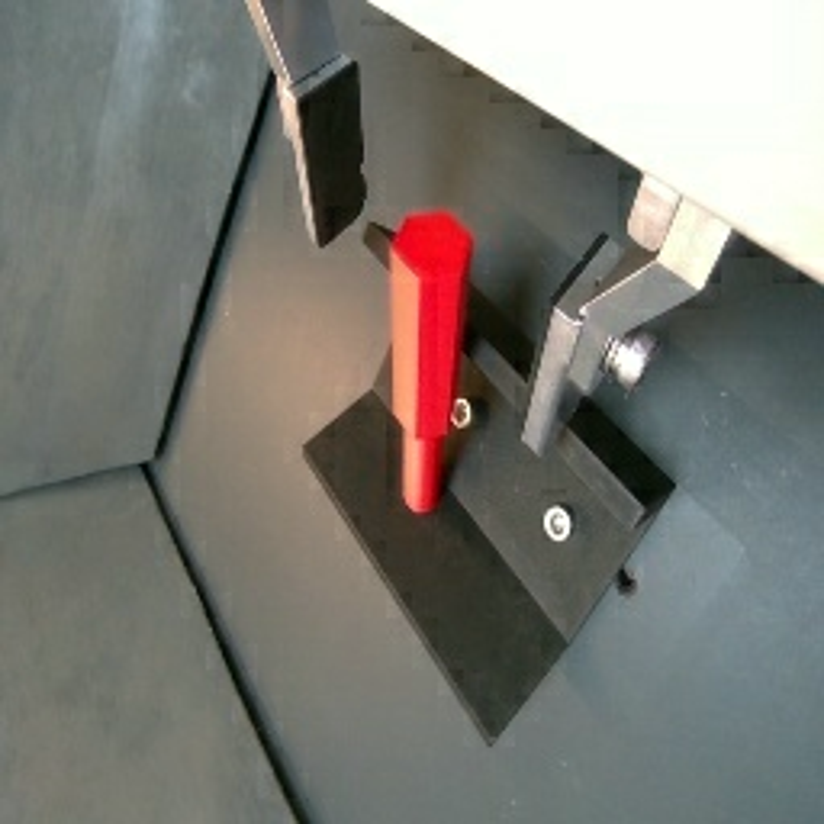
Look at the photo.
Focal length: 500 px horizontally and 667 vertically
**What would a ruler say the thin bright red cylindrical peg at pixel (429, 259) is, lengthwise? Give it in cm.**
9.7 centimetres

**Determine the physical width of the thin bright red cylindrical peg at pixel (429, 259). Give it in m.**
0.020 metres

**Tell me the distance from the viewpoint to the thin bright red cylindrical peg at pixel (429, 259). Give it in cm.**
13.1 centimetres

